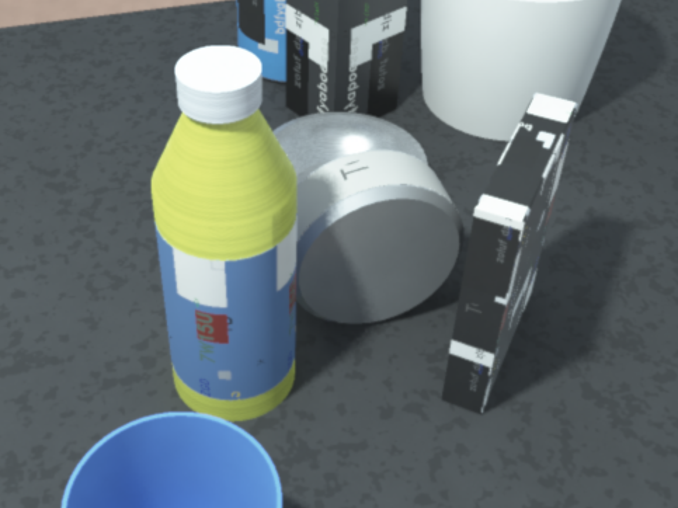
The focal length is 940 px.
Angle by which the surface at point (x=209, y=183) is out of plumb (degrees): 25°
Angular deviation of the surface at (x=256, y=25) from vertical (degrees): 0°
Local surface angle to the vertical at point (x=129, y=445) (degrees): 0°
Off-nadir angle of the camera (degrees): 47°
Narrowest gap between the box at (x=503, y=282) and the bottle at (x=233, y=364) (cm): 6.7 cm
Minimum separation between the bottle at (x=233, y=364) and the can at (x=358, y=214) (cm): 0.5 cm
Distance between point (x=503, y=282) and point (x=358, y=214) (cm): 7.2 cm
